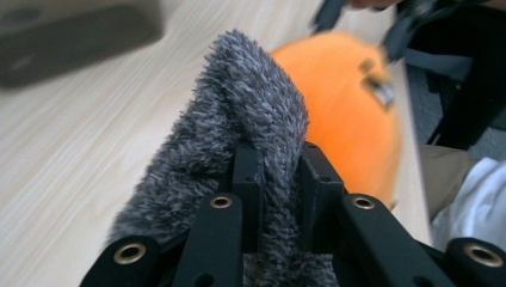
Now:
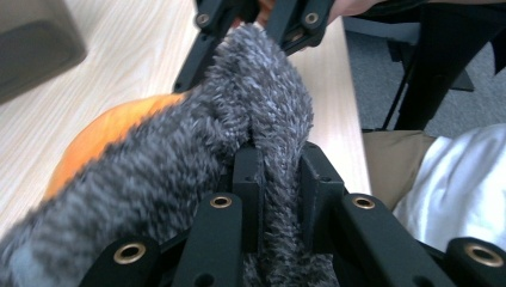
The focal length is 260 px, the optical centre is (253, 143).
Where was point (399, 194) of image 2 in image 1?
[440, 204]
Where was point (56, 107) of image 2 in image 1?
[136, 73]
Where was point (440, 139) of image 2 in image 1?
[486, 159]
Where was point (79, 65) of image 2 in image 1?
[157, 42]
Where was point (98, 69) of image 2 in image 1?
[173, 48]
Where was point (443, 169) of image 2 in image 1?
[490, 185]
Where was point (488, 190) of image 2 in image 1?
out of view
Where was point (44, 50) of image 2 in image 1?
[135, 24]
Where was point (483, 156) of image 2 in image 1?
out of view
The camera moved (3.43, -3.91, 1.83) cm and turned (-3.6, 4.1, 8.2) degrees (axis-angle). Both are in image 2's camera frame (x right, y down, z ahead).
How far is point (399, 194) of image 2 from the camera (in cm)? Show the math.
Match in image 1: (440, 204)
Lens distortion: small
With the camera's turn undone = (440, 204) rotated by (3.6, -4.1, -8.2) degrees = (417, 160)
Shift in y = 160 - 194 = -34 px
Pixels from centre = 160 - 143 = 17 px
Depth = (focal length * move down - pixels from centre * move ahead) / shift = (260 * (-3.91) - 17 * 1.83) / (-34) = (-1016.6 - 31.11) / (-34) = -1047.71 / (-34) = 30.8 cm
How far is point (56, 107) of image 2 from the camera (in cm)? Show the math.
Match in image 1: (136, 73)
Lens distortion: small
With the camera's turn undone = (136, 73) rotated by (3.6, -4.1, -8.2) degrees = (100, 72)
Shift in x = 100 - 56 = 44 px
Pixels from centre = 100 - 253 = -153 px
Depth = (focal length * move right - pixels from centre * move ahead) / shift = (260 * 3.43 - (-153) * 1.83) / 44 = (891.8 - (-279.99)) / 44 = 1171.79 / 44 = 26.6 cm
